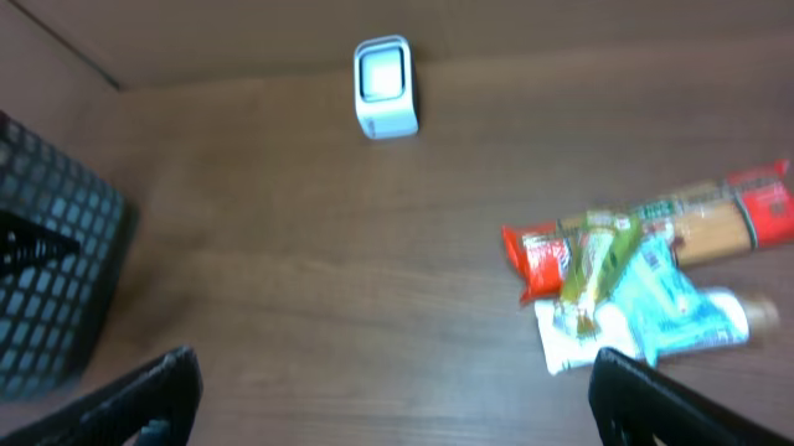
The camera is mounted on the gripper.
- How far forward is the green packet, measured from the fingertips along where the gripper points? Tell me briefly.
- Roughly 27.9cm.
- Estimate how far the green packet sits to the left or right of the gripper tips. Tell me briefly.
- 20.7cm right, approximately.
